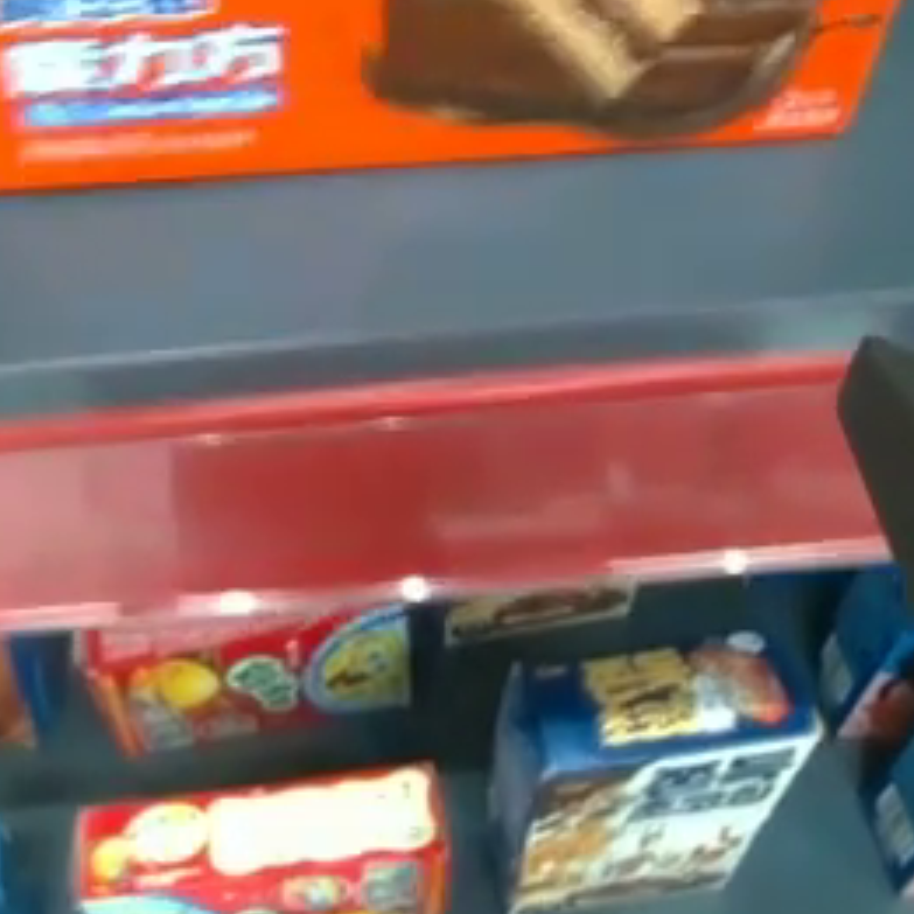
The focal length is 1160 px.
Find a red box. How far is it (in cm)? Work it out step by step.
Pixel: (285, 863)
Edges: (79, 892), (451, 844)
Size in the image = sqrt((451 - 79)^2 + (892 - 844)^2) = 375 px
Actual size: about 14.1 cm
Depth = focal length * actual size / size in the image = 1160 * 14.1 / 375 = 43.6 cm
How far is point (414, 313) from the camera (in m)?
0.20
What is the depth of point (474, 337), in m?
0.19
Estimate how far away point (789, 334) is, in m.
0.19
